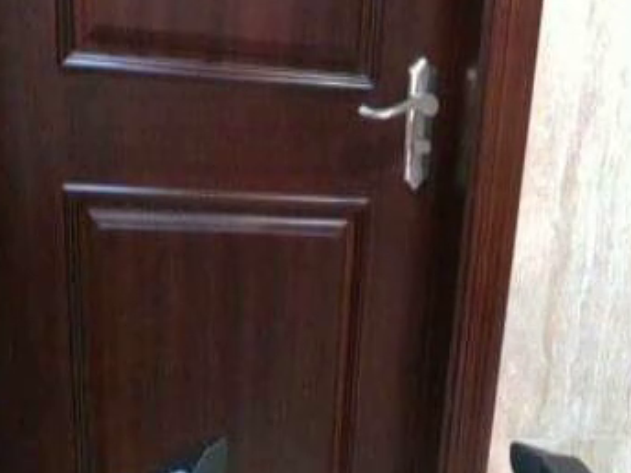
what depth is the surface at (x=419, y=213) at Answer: 87.3 cm
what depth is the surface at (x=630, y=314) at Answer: 85.1 cm
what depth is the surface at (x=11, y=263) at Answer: 82.4 cm
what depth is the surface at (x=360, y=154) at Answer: 85.3 cm
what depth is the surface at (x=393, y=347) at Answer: 90.8 cm
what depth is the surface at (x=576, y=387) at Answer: 86.2 cm
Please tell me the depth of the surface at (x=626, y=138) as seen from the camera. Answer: 80.0 cm
